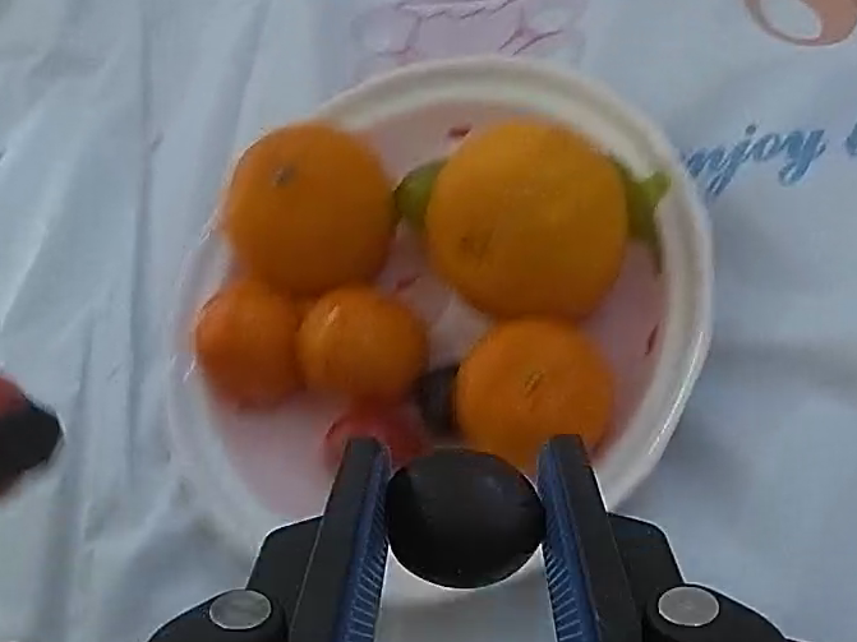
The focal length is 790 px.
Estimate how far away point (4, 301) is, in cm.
33.9
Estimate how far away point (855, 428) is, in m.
0.195
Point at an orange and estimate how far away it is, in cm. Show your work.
Position in the image: (307, 216)
Edges: (223, 232), (392, 184)
Apparent span = sqrt((392 - 223)^2 + (232 - 184)^2) = 176 px
Actual span: about 6.1 cm
Distance from the camera = focal length * actual span / apparent span = 790 * 6.1 / 176 = 27.4 cm
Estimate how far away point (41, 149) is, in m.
0.389
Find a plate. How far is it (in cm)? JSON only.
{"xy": [257, 470], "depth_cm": 26.0}
